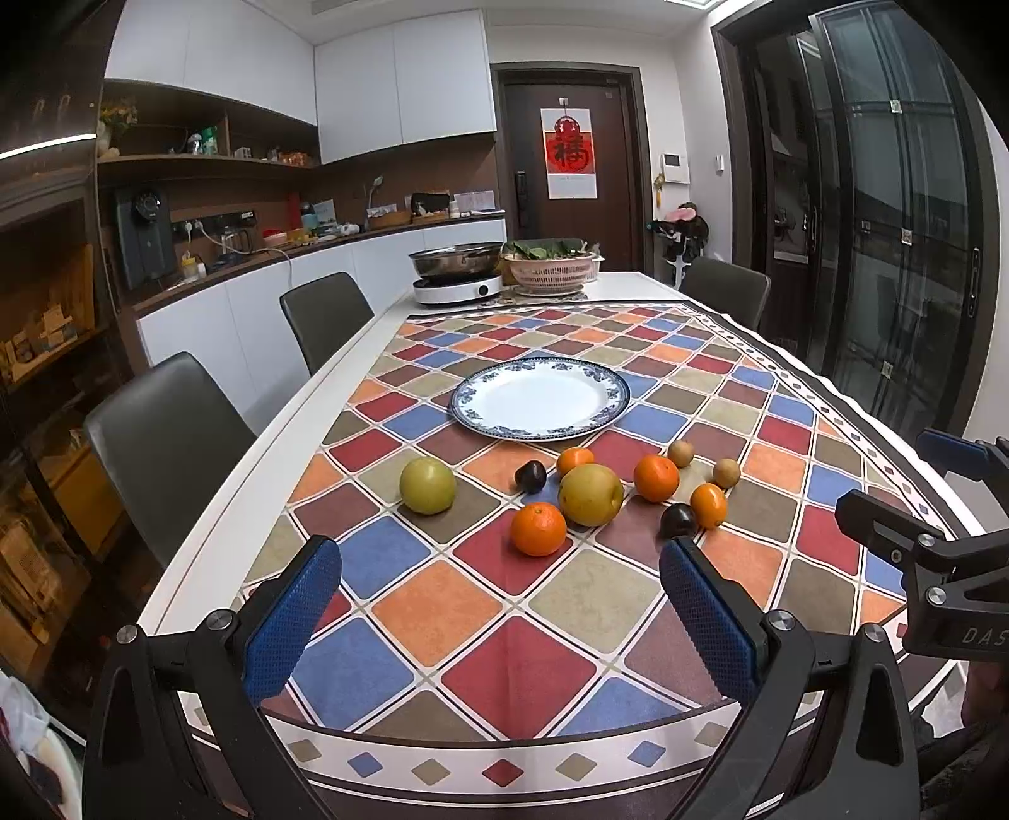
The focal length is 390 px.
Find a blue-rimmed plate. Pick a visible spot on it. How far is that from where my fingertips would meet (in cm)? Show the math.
Where the fingertips would meet: pixel (499, 530), depth ≈ 13.1 cm
Blue-rimmed plate: pixel (467, 404), depth ≈ 47.0 cm
Forward = object depth − fingertip depth = 47.0 − 13.1 = 33.9 cm
Right of the fingertips ≈ -3.9 cm
Down from the fingertips ≈ -6.4 cm
Distance = √(forward² + right² + down²) = √(33.9² + (-3.9)² + (-6.4)²) = 34.7 cm
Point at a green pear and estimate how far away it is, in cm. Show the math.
Pixel: (427, 484)
Edges: (425, 515), (431, 456)
Apparent size = √((431 − 425)² + (515 − 456)²) = 59 px
Physical size ≈ 5.0 cm
Distance from the camera = focal length × physical size ÷ apparent size = 390 × 5.0 ÷ 59 = 33.1 cm
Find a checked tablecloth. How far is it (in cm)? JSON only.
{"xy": [505, 650], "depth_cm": 21.1}
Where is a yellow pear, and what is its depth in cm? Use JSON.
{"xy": [591, 494], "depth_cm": 27.4}
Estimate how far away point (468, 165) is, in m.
1.965
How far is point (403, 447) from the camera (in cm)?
42.0
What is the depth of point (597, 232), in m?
2.351
